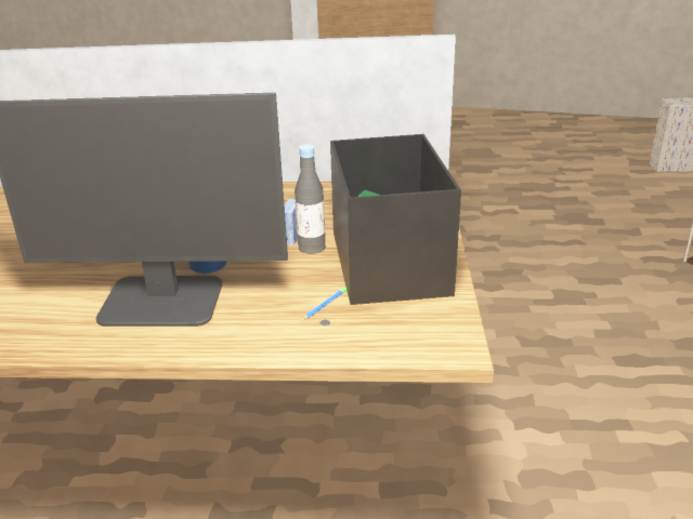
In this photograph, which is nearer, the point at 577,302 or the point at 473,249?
the point at 577,302

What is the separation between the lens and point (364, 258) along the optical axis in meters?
1.285

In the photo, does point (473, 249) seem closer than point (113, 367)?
No

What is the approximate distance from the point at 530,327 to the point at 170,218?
148.0 cm

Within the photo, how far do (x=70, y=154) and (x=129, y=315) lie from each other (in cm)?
31.3

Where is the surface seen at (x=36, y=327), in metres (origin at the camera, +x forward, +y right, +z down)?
(1.286, -0.580, 0.127)

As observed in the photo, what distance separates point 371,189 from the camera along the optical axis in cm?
154.3

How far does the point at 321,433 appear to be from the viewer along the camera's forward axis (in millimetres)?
1949

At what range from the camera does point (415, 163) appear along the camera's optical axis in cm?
152.6

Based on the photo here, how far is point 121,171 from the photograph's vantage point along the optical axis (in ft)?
3.982

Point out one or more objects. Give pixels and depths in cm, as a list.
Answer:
- bottle [310,204]: 145.1 cm
- monitor [144,191]: 123.2 cm

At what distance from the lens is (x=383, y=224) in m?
1.255

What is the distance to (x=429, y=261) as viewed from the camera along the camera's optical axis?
1.304m

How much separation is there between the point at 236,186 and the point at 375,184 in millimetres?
405

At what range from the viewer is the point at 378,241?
1.271m

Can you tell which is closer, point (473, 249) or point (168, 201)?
point (168, 201)

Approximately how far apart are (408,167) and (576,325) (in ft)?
3.718

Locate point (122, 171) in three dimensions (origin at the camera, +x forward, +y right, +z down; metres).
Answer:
(1.214, -0.392, -0.155)
